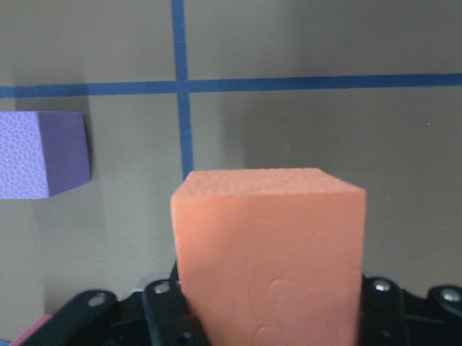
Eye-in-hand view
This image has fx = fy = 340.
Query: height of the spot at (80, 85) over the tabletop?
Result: 0.0 centimetres
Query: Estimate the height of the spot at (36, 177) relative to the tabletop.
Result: 6.2 centimetres
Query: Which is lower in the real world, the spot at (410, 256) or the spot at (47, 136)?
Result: the spot at (410, 256)
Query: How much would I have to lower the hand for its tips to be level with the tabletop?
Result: 12.8 centimetres
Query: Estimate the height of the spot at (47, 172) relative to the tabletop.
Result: 6.0 centimetres
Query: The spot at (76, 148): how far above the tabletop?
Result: 2.2 centimetres
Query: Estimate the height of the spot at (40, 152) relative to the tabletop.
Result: 6.2 centimetres
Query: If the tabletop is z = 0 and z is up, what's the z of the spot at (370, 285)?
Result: 17.5 centimetres
